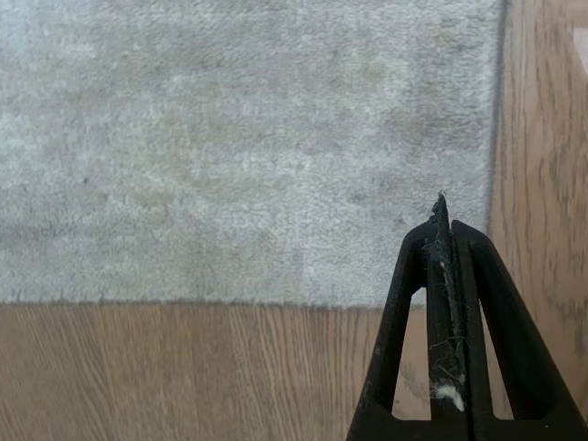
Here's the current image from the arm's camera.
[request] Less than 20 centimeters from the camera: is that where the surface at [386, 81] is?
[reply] No.
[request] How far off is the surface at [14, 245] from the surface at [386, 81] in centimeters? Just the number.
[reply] 35.4
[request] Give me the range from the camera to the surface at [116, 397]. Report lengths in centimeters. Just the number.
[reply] 59.3
